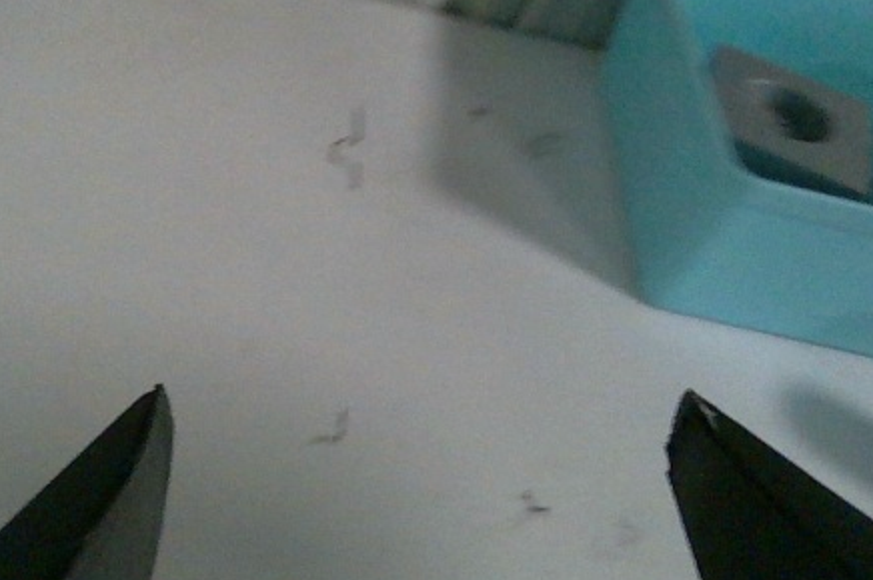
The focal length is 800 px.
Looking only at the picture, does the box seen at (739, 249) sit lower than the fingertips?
no
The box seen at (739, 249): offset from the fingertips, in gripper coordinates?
right by 7.4in, down by 5.1in, forward by 9.8in
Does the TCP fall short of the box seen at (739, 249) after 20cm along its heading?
yes
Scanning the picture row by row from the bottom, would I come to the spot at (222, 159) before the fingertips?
no
